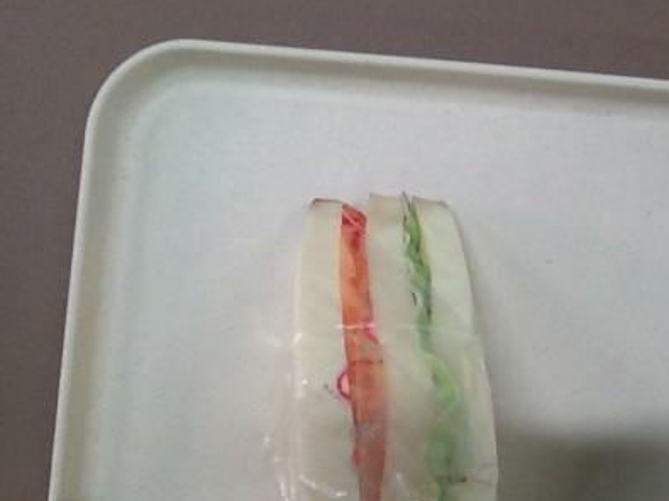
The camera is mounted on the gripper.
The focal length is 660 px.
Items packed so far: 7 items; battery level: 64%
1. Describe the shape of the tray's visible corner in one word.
rounded
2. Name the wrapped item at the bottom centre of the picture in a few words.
a sandwich in clear wrap
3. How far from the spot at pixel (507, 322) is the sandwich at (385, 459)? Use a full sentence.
The sandwich at (385, 459) and the spot at pixel (507, 322) sit about 0.088 meters from each other.
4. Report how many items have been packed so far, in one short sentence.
So far, 7 items have been packed.
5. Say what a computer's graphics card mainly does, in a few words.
renders images for the display
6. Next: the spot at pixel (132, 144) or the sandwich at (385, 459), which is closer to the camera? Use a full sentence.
The nearer to the camera, of the spot at pixel (132, 144) and the sandwich at (385, 459), is the sandwich at (385, 459).
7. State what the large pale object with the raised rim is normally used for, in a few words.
carrying or serving food
